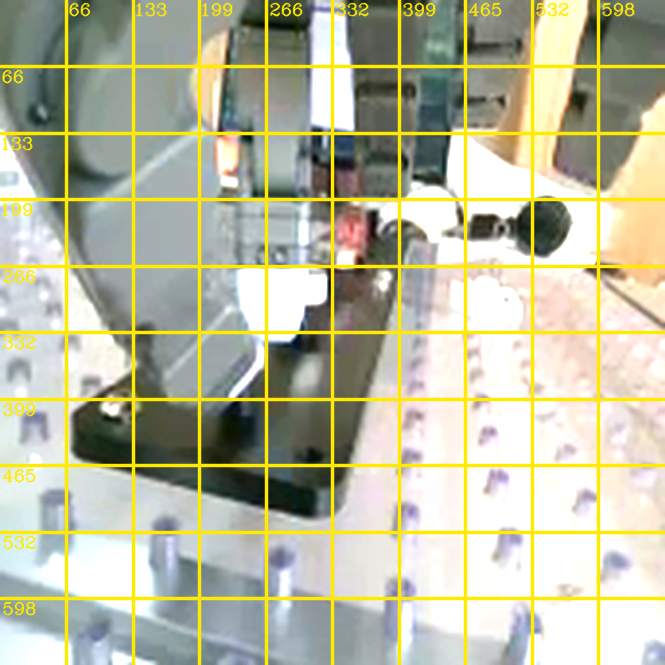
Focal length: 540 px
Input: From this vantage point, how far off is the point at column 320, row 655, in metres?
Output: Depth: 0.093 m.
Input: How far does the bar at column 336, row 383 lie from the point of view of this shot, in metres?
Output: About 0.171 m.
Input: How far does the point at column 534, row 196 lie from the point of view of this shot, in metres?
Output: 1.098 m.
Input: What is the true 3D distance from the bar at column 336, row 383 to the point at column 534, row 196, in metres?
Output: That's roughly 1.045 m.
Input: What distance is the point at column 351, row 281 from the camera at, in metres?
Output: 0.289 m or so.
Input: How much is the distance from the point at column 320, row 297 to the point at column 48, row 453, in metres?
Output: Approximately 0.106 m.
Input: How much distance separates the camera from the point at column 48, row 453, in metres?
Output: Close to 0.134 m.
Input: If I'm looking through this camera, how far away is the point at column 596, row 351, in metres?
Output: Approximately 0.275 m.
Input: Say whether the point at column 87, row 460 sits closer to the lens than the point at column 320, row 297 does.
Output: yes
